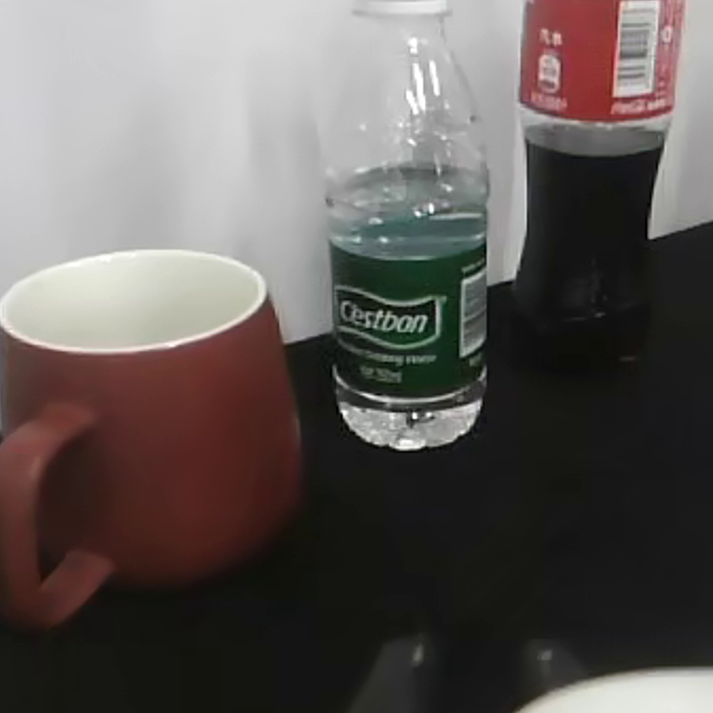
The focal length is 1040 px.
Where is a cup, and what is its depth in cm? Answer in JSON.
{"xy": [144, 468], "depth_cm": 28.0}
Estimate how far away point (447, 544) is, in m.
0.321
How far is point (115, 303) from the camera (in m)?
0.327
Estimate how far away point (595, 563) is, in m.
0.313
